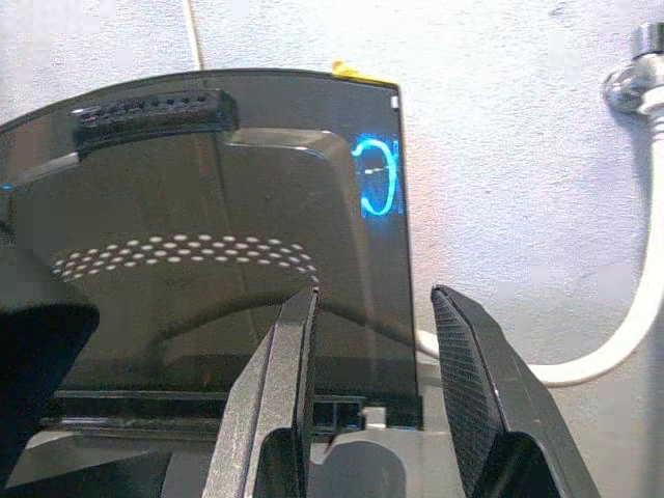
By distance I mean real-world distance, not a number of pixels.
Work out how far pixel (143, 112) is from pixel (166, 253). Roughly is fine. Tell me briefly.
Around 12 cm.
How far is pixel (535, 245) from where the picture was taken? Roughly is fine. Tell me briefly.
Approximately 49 cm.
Let me know the depth of pixel (452, 259). Roughly is fine. Answer in a sentence.
That's 51 cm.
Would pixel (544, 222) be farther from the viewpoint than pixel (166, 253)?
Yes
